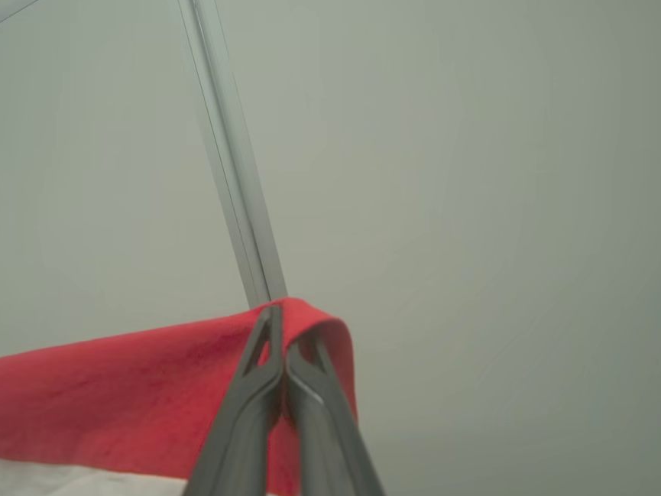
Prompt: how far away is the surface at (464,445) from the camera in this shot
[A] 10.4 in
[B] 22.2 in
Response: B

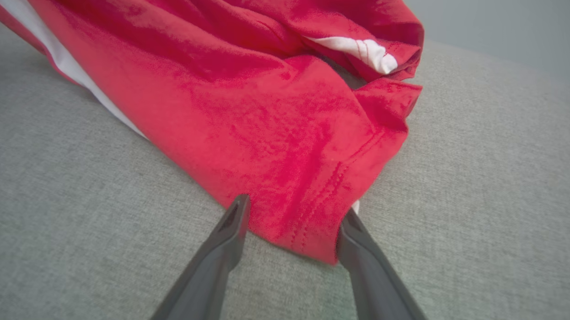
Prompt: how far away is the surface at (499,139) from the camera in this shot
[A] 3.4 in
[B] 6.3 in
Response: B

